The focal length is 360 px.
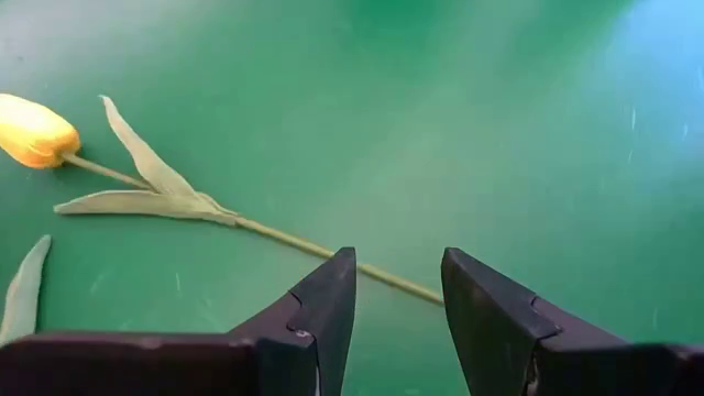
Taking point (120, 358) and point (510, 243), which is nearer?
point (120, 358)

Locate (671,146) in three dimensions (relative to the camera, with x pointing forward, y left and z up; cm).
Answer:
(26.2, -23.5, 4.1)

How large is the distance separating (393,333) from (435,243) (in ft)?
0.19

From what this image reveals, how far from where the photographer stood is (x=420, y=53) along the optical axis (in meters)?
0.28

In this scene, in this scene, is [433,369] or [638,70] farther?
[638,70]

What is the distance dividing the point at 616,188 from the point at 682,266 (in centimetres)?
6.1

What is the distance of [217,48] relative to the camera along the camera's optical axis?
264mm

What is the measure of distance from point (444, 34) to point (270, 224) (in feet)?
0.69

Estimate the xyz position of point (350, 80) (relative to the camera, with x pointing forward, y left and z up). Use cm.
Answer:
(26.1, 0.4, 8.9)

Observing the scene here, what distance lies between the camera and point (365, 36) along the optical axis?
280 millimetres

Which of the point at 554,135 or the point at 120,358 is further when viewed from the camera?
the point at 554,135

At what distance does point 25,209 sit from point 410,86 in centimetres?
25.6

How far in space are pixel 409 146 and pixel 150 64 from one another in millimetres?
194

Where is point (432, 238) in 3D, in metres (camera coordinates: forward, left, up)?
(0.218, -0.048, -0.022)

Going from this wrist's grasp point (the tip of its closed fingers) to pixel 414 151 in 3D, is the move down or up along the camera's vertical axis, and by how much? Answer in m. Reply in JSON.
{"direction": "up", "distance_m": 0.054}

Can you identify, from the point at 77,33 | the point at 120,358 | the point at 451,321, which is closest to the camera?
the point at 120,358

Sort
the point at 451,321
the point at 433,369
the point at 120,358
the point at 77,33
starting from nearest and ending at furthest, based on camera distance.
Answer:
the point at 120,358, the point at 451,321, the point at 433,369, the point at 77,33

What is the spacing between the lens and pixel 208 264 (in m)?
0.20

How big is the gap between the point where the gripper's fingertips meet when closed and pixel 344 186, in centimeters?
12.3

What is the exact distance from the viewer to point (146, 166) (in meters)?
0.21

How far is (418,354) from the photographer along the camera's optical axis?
0.629 ft

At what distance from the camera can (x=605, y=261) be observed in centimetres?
22.2

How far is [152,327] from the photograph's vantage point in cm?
18.6

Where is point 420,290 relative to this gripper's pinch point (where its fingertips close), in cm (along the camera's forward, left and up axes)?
(9.4, -2.7, -3.2)

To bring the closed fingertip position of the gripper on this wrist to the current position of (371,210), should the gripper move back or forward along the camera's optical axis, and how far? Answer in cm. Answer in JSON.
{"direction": "forward", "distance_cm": 11.3}

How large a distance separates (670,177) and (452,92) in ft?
0.54

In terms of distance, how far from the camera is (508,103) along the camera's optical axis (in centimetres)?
26.6
